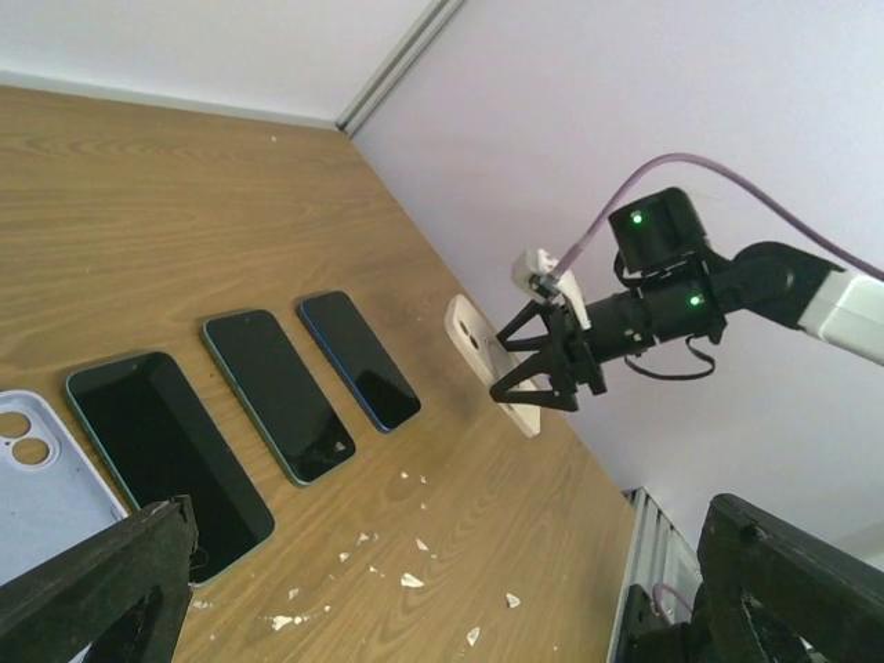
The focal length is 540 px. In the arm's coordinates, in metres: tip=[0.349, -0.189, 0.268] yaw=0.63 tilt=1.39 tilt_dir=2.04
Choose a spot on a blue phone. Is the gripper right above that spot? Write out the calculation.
Blue phone: at (329, 316)
Spot straight below the gripper: below the image
Error right in the image ≈ 0.070 m
Error up in the image ≈ 0.360 m
Image right, in the arm's axes = (cos(yaw), sin(yaw)) = (cos(0.63), sin(0.63)) = (0.808, 0.589)
Image up, in the arm's axes = (-sin(yaw), cos(yaw)) = (-0.589, 0.808)
Move = error right × image right + error up × image up = 0.070 × (0.808, 0.589) + 0.360 × (-0.589, 0.808) = (-0.155, 0.332) m
Target = tip + move = (0.349, -0.189) + (-0.155, 0.332) = (0.194, 0.143) m
Distance to move = √((-0.155)² + 0.332²) = 0.366 m
Lined up (within 0.02 m)? 0.366 ≥ 0.02, so no
